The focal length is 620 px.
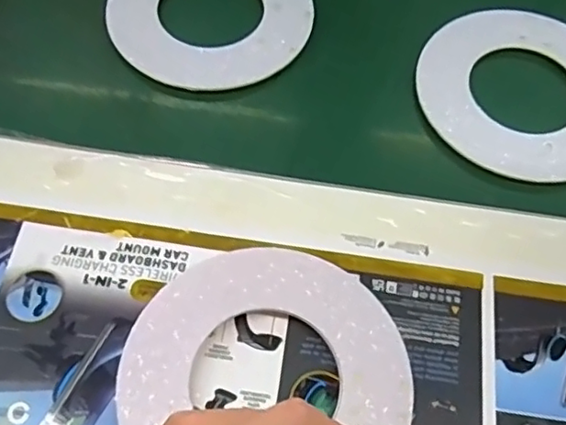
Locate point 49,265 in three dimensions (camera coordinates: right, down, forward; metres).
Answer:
(-0.179, 0.041, 0.475)

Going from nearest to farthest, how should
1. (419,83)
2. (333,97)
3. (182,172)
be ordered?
(182,172)
(419,83)
(333,97)

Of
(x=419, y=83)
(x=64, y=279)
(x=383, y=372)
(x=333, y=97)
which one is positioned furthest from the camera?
(x=333, y=97)

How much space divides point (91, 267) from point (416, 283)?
0.249 meters

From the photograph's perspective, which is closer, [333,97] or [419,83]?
[419,83]

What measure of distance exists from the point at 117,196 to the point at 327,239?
17.1cm

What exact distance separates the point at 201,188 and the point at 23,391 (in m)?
0.201

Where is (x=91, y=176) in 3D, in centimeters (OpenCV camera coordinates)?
(-15.7, -2.9, 50.9)

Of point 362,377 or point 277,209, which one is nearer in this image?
point 362,377

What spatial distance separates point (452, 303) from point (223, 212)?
19.3cm

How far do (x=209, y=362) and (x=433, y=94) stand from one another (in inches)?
12.41

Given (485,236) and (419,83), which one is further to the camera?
(419,83)

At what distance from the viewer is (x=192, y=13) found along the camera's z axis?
0.605 metres

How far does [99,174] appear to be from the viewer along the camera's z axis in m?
0.511

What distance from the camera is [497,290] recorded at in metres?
0.477

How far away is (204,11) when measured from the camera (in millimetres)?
606

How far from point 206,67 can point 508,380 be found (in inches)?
14.65

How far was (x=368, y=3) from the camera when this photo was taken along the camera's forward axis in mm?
708

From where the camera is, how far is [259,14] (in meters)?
0.606

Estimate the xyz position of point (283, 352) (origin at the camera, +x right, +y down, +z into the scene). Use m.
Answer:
(0.000, 0.102, 0.450)

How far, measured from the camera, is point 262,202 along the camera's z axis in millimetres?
511

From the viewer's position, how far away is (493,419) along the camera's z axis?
429mm

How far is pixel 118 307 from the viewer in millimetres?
456
